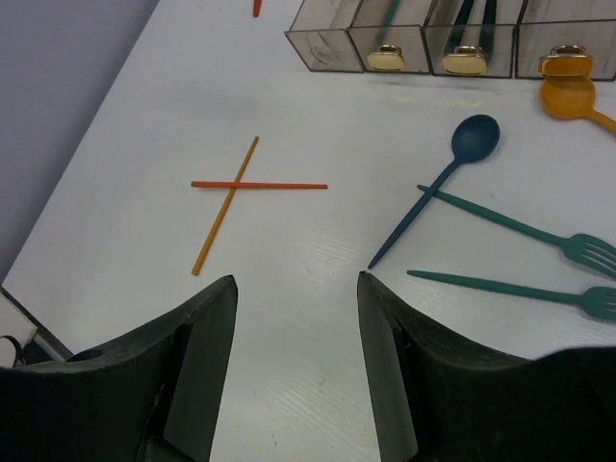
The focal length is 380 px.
Which direction, left or right, aligns the end effector with the crossed sticks at [241, 184]? left
Tell me the distance from the viewpoint to the crossed sticks at [241, 184]. ~46.0 cm
